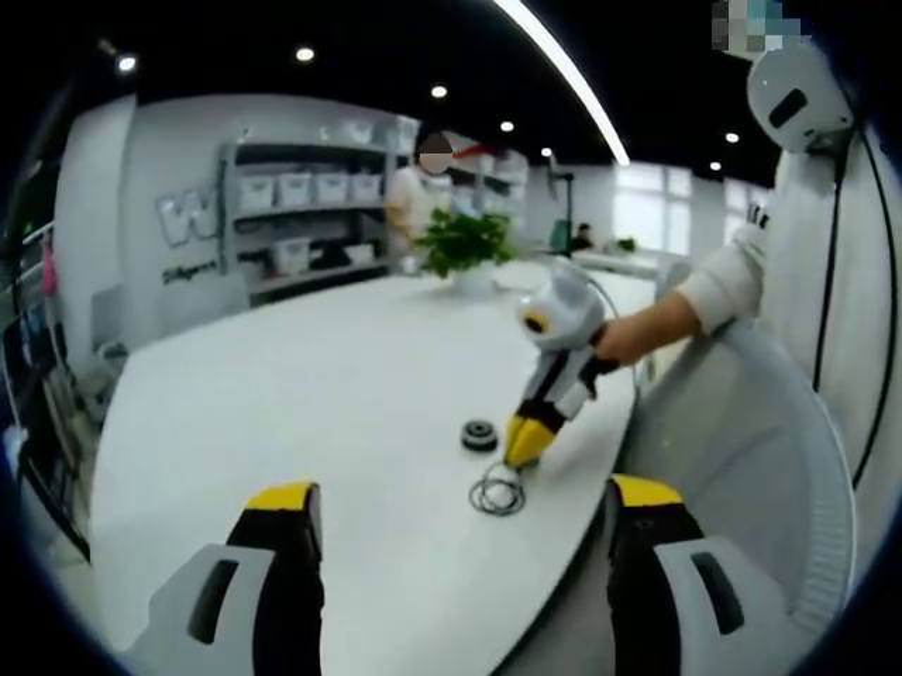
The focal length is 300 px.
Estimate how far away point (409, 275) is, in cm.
145.7
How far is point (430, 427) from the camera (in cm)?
36.7
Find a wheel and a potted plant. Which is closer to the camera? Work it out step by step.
Wheel: at (481, 435), depth ≈ 32.6 cm
Potted plant: at (465, 242), depth ≈ 91.3 cm
Compare the depths: 32.6 < 91.3
Answer: wheel
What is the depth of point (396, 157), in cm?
236.9
